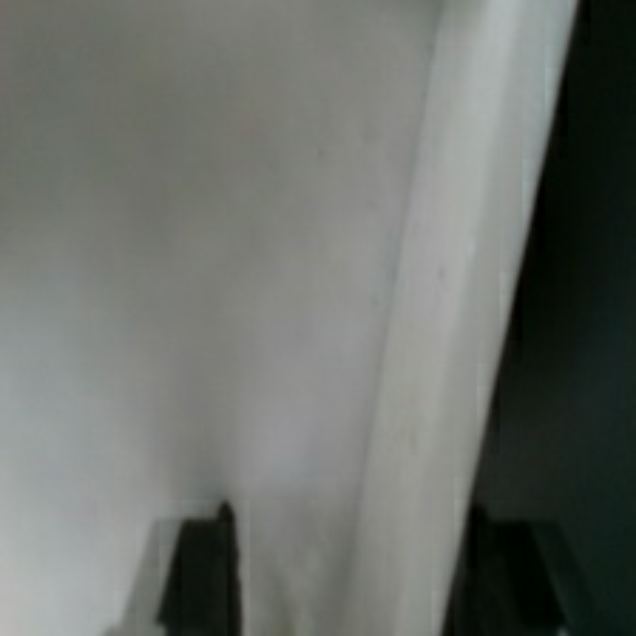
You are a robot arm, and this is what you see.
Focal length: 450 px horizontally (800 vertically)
pixel [620, 242] depth estimate - 0.091 m
farthest of pixel [123, 49] and pixel [262, 557] - pixel [262, 557]
pixel [180, 126] range from camera - 0.074 m
Distance (pixel [262, 489], pixel [262, 557]) - 0.009 m
straight-line distance pixel [620, 242] to pixel [129, 370] - 0.097 m
camera depth of pixel [129, 370] - 0.081 m
Euclidean distance pixel [180, 126] to pixel [339, 72] - 0.027 m
pixel [262, 489] range from camera - 0.089 m
